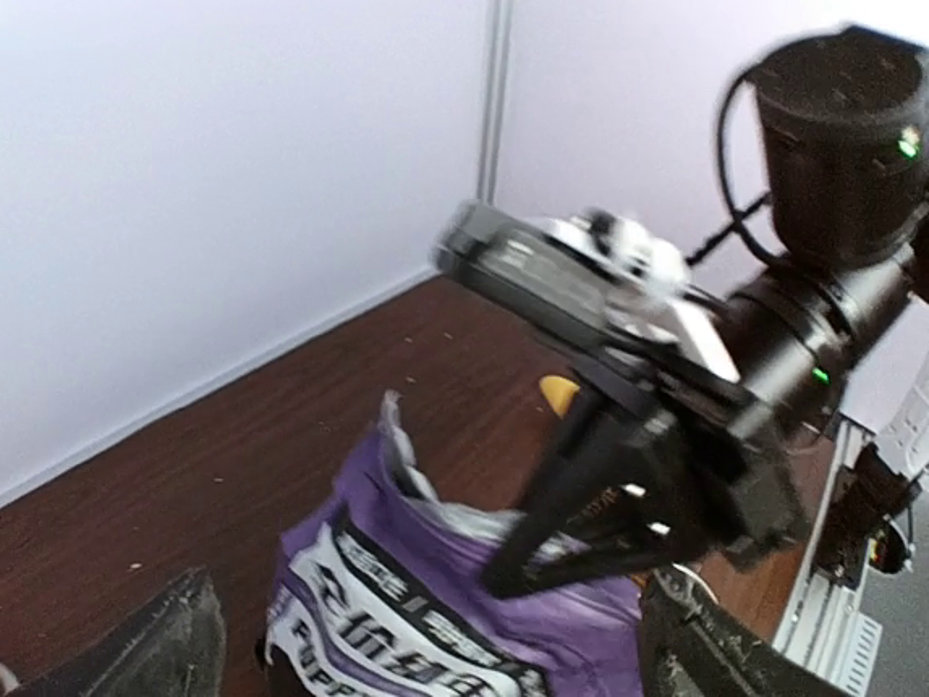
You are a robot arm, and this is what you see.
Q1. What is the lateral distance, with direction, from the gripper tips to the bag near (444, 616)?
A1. 0.6 cm right

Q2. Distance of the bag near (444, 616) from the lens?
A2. 19.4 cm

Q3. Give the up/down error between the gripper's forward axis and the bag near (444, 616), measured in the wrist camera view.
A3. 9.8 cm down

